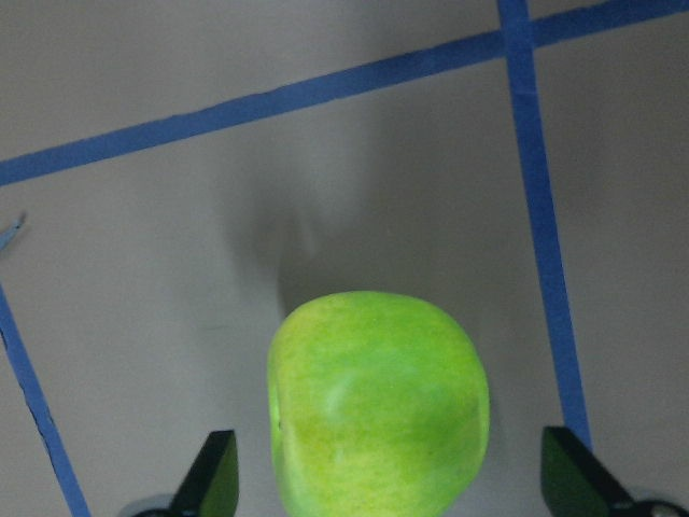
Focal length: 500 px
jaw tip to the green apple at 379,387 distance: 1.9 cm
